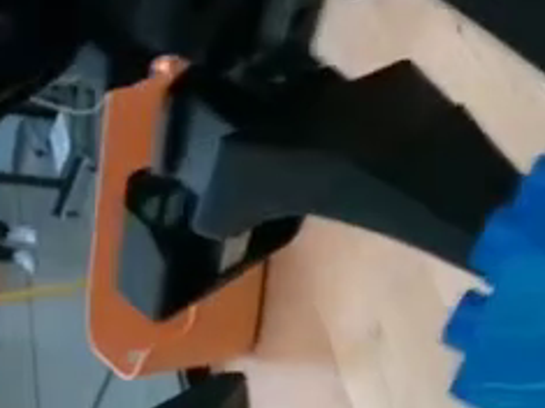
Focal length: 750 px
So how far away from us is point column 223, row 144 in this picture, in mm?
145 millimetres

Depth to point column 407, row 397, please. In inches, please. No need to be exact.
14 inches

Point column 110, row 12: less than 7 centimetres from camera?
no

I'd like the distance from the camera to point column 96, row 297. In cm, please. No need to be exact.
57 centimetres

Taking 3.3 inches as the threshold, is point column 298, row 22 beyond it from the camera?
yes

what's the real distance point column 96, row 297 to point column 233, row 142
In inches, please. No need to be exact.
18 inches

